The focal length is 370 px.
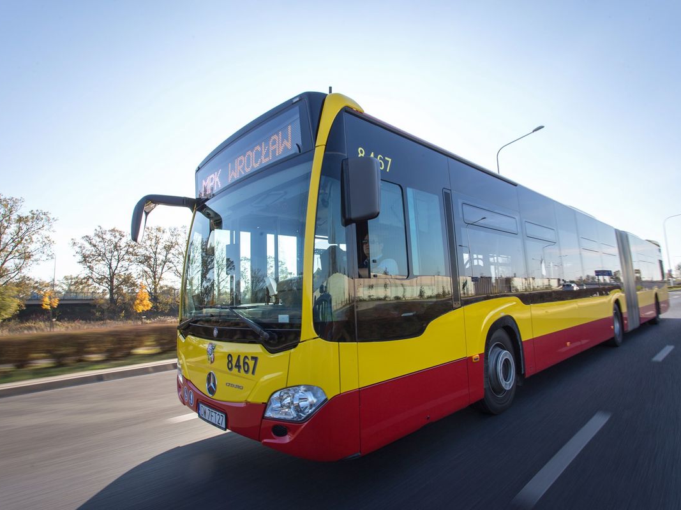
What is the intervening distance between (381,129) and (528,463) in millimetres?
3177

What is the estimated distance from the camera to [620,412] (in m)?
4.31

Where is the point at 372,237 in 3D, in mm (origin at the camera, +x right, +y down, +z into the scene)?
(255, -141, 2967)

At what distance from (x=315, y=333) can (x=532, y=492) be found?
6.56 feet

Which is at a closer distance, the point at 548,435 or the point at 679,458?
the point at 679,458

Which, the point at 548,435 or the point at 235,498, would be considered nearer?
the point at 235,498

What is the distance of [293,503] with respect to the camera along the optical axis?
8.80ft

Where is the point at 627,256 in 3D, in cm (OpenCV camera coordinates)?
(805, 4, 1040)

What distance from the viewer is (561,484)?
2.84 m

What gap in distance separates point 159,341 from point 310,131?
9881 mm

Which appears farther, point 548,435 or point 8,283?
point 8,283

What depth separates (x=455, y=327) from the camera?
3.72m

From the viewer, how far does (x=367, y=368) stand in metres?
2.75

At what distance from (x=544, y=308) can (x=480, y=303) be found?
6.68ft

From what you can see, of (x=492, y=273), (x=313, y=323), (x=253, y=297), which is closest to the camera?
(x=313, y=323)

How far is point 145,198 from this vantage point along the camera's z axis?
3.71 meters

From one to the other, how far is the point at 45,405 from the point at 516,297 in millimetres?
7121

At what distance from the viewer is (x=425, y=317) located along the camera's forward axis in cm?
334

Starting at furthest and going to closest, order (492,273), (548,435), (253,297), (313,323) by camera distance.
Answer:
(492,273) > (548,435) > (253,297) > (313,323)

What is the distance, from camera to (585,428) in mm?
3882

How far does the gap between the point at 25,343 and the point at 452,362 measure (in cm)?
939

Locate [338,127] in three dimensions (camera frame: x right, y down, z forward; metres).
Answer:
(-0.01, -1.01, 2.95)

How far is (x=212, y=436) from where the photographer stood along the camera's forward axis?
4074 mm
